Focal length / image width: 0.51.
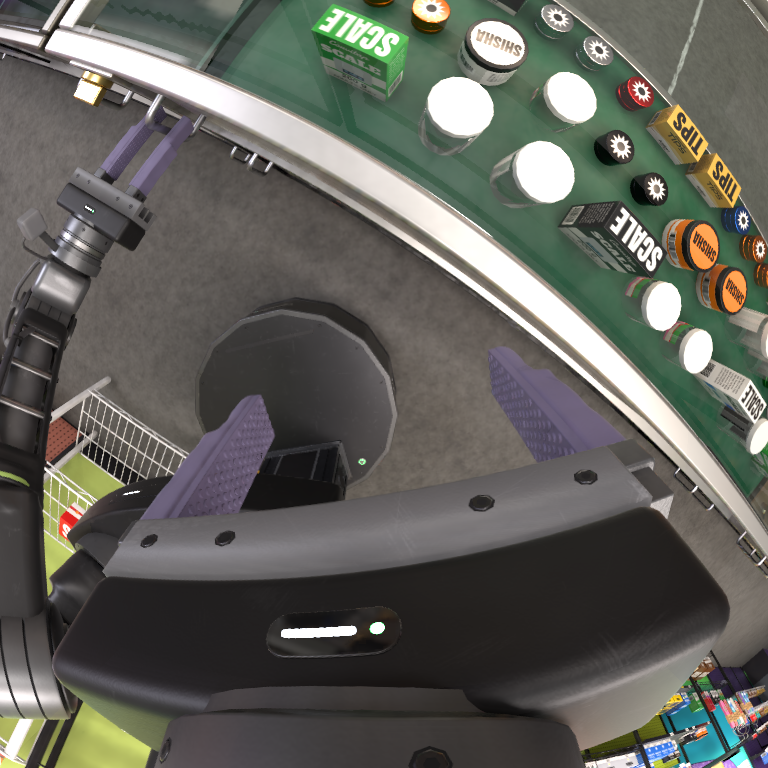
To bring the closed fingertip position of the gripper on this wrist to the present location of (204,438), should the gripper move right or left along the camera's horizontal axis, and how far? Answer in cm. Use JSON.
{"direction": "left", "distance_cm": 6.9}

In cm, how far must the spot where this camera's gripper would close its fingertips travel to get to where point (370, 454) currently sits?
93.2

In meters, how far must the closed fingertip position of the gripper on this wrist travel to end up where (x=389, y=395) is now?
0.846

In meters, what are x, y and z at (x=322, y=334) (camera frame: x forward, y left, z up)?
(0.969, 0.155, 0.125)

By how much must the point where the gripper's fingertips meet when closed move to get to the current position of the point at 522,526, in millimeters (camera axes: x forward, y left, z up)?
(-127, -26, -18)

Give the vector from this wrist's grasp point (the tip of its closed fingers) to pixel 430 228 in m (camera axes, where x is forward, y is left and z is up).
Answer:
(0.031, -0.031, 0.097)

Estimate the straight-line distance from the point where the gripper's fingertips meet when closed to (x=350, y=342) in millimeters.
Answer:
803

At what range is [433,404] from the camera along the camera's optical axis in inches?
51.79

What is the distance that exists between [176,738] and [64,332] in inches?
16.47

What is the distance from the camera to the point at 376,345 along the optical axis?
1.099 metres

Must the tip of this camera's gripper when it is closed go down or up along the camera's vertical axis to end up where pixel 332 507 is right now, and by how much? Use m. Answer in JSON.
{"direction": "down", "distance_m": 0.019}

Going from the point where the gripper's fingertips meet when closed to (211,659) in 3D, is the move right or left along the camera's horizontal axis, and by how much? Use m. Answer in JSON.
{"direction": "left", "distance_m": 0.021}

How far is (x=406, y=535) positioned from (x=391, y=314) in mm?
1166

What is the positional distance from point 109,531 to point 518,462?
4.386 feet

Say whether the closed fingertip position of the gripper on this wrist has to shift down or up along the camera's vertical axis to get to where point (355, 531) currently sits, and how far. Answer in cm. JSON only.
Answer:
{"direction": "down", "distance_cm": 2.1}

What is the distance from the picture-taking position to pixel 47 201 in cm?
99.8

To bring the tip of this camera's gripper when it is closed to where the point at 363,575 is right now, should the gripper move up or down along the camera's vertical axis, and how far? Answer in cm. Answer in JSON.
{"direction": "down", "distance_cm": 2.5}

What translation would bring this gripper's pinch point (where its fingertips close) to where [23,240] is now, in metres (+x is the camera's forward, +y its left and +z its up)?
(0.049, 0.334, 0.140)

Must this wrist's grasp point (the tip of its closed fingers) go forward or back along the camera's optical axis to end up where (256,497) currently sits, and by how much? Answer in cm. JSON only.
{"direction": "forward", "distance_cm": 23.7}

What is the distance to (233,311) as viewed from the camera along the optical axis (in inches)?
46.88
